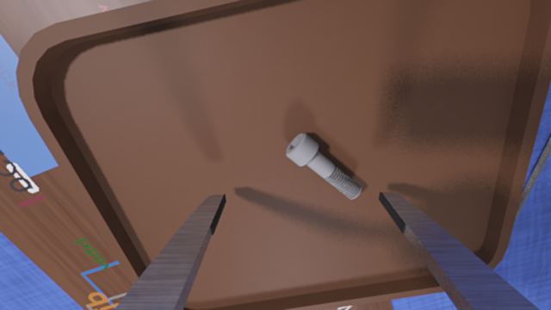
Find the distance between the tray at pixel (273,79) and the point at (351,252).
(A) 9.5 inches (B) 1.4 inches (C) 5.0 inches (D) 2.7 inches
(C)
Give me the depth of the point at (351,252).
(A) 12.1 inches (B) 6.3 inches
(B)
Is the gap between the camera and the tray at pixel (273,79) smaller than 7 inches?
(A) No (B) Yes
(B)
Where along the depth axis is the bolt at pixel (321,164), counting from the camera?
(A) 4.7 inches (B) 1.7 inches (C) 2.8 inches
(A)
